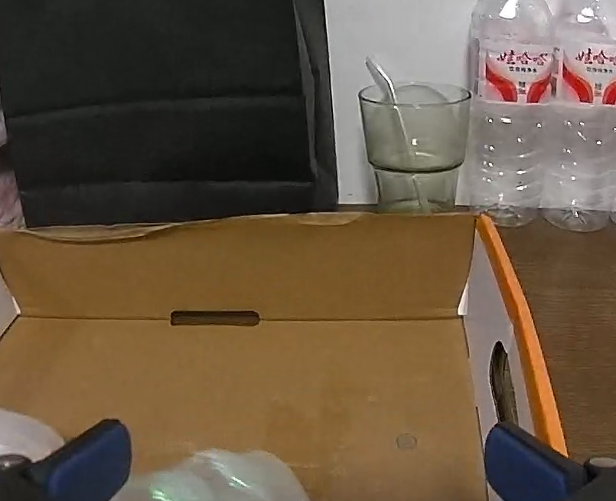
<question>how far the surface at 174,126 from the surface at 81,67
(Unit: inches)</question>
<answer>3.5 inches</answer>
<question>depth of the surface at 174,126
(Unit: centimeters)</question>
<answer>39.4 centimeters</answer>
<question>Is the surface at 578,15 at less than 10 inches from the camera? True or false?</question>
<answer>false</answer>
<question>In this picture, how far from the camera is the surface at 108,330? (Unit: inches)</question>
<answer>14.2 inches</answer>
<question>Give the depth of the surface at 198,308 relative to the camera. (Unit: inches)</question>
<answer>14.2 inches</answer>
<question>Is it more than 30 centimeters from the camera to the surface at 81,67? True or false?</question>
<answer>true</answer>
